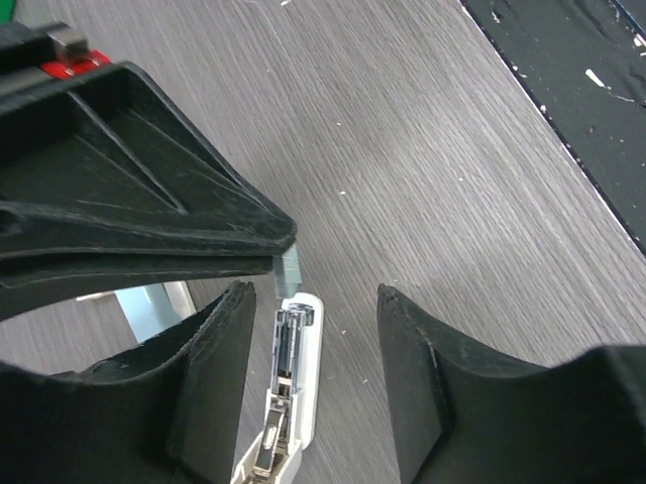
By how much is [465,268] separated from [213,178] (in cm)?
16.9

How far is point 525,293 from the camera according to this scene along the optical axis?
22.8 cm

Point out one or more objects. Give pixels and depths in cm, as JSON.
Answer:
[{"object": "white stapler", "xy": [291, 347], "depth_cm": 25.6}]

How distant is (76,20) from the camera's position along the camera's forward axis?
39.0cm

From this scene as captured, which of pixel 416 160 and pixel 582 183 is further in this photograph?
pixel 416 160

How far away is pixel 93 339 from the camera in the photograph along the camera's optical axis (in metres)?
0.352

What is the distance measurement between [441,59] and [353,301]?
0.168 meters

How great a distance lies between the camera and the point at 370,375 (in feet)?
0.846

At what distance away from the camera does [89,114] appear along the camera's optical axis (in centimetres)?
11.9

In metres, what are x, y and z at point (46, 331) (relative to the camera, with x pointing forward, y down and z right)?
(0.374, 0.083, -0.265)

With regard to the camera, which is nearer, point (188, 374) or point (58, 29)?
point (188, 374)

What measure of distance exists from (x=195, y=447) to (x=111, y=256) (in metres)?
0.074

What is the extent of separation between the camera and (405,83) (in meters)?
0.263

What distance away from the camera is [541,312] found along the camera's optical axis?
0.224 metres

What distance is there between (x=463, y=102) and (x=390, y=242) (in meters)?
0.100

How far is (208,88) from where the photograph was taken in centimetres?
32.3

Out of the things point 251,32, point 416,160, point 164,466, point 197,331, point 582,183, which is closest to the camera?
point 164,466

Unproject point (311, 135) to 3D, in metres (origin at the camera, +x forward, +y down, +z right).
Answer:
(0.286, -0.078, -0.009)
